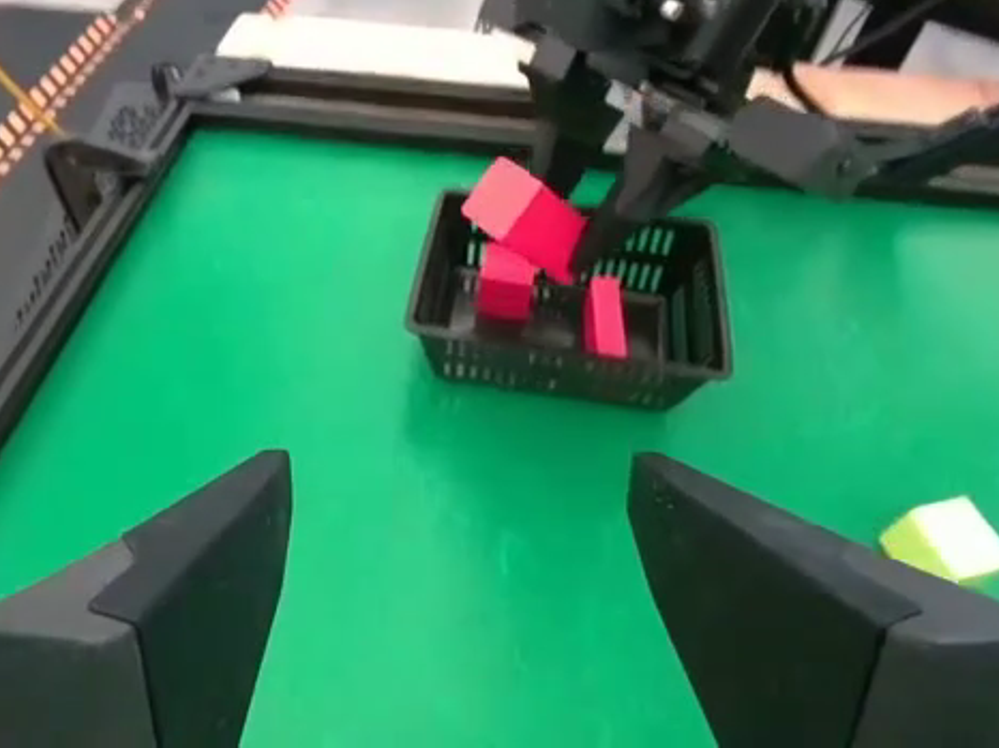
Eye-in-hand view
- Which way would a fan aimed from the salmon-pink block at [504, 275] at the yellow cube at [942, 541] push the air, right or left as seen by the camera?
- Right
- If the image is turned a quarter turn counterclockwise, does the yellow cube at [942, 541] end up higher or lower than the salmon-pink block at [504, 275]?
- Higher
